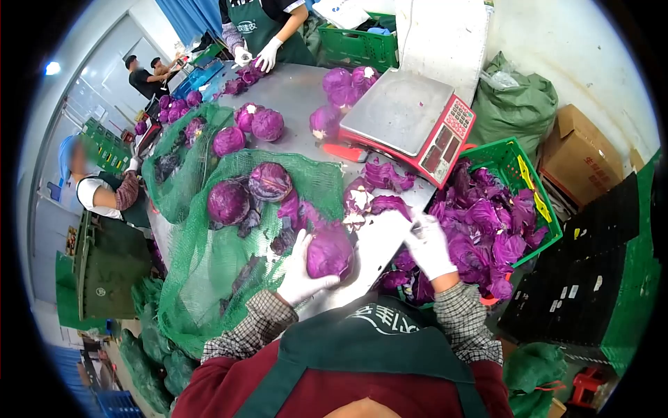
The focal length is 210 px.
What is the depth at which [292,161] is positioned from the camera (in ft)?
2.019

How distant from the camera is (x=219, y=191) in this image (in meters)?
0.514

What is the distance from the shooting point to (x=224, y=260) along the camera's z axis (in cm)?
59.3

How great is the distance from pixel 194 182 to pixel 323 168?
46.7 cm

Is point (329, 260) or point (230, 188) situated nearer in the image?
point (329, 260)

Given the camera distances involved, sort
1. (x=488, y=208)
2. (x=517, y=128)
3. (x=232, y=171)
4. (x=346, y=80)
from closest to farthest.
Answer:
(x=488, y=208)
(x=232, y=171)
(x=346, y=80)
(x=517, y=128)

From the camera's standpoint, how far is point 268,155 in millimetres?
621

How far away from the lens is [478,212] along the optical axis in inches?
19.87

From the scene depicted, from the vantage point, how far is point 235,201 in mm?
531

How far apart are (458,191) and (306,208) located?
446mm

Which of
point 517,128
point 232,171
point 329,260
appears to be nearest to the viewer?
point 329,260

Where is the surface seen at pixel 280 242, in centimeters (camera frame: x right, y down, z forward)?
(-16.5, 8.7, 55.4)

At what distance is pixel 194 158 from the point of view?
24.20 inches

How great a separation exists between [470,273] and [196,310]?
77.2cm

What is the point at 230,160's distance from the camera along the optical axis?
57.0cm

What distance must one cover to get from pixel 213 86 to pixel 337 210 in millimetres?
1300

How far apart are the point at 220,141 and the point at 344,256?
23.15 inches

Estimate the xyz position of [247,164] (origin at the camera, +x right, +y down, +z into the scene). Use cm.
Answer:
(-28.3, -13.9, 58.4)

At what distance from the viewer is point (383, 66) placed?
1.129 meters

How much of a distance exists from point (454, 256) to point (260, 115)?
2.306ft

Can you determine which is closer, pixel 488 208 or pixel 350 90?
pixel 488 208

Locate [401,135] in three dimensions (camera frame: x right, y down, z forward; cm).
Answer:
(14.1, -17.8, 47.0)
